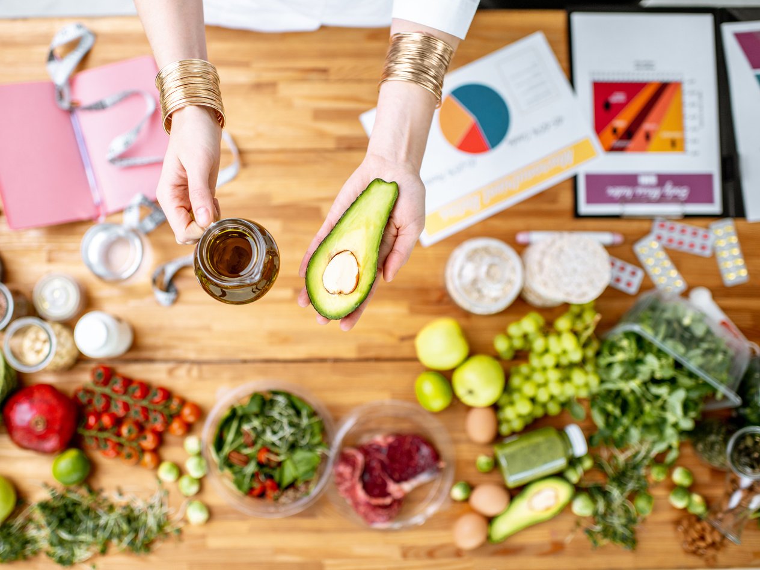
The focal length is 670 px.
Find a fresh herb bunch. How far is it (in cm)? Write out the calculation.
Position in the image: (644, 395)
Endpoints: (604, 341), (679, 447)
Apparent size = sqrt((679 - 604)**2 + (447 - 341)**2) = 130 px
Actual size ~ 17.1 cm
Distance from the camera = focal length * actual size / apparent size = 670 * 17.1 / 130 = 88.1 cm
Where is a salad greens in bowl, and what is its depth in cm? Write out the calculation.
Position in the image: (268, 448)
Endpoints: (259, 380), (280, 515)
Apparent size = sqrt((280 - 259)**2 + (515 - 380)**2) = 137 px
Actual size ~ 18.2 cm
Distance from the camera = focal length * actual size / apparent size = 670 * 18.2 / 137 = 89.0 cm
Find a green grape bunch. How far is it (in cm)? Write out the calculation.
Position in the image: (548, 365)
Endpoints: (499, 433), (592, 302)
Apparent size = sqrt((592 - 499)**2 + (433 - 302)**2) = 161 px
Actual size ~ 21.4 cm
Distance from the camera = focal length * actual size / apparent size = 670 * 21.4 / 161 = 89.1 cm
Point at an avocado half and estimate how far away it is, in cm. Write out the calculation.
Position in the image: (351, 252)
Endpoints: (321, 314), (385, 181)
Apparent size = sqrt((385 - 321)**2 + (314 - 181)**2) = 148 px
Actual size ~ 14.8 cm
Distance from the camera = focal length * actual size / apparent size = 670 * 14.8 / 148 = 67.0 cm
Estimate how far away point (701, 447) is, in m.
0.905
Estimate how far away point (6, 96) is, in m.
0.914
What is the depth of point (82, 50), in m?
0.928
